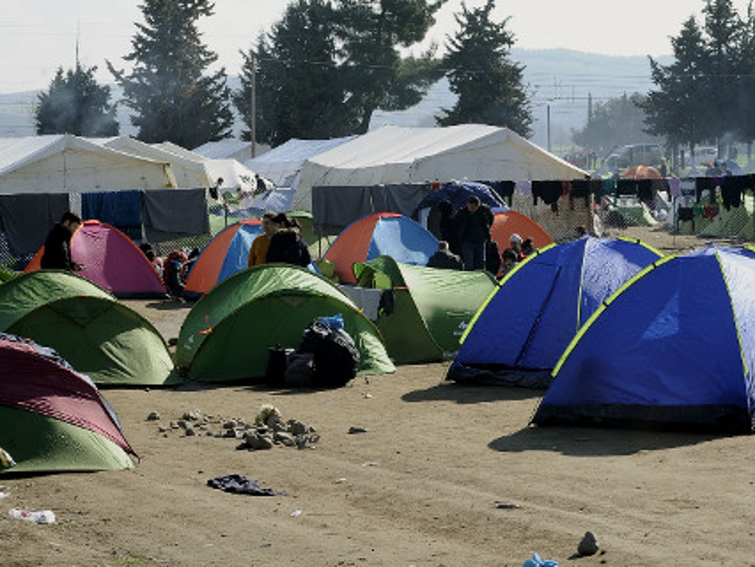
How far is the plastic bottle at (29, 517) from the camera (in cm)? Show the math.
Edges: (8, 514), (56, 517)
True size ~ 32.4 cm
Apparent size = sqrt((56 - 8)**2 + (517 - 514)**2) = 48 px
Focal length ~ 1390 px
Depth = focal length * true size / apparent size = 1390 * 32.4 / 48 = 938.2 cm
